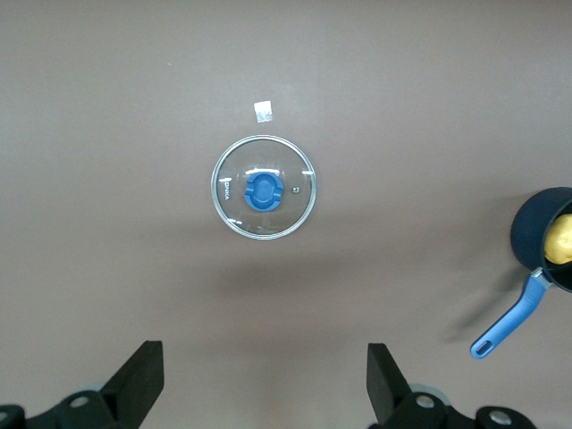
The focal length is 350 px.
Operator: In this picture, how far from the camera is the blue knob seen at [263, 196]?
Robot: ~52.9 centimetres
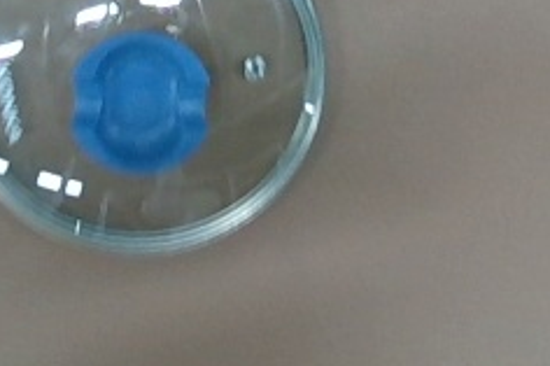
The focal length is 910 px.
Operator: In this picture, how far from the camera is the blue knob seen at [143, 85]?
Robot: ~37.9 centimetres
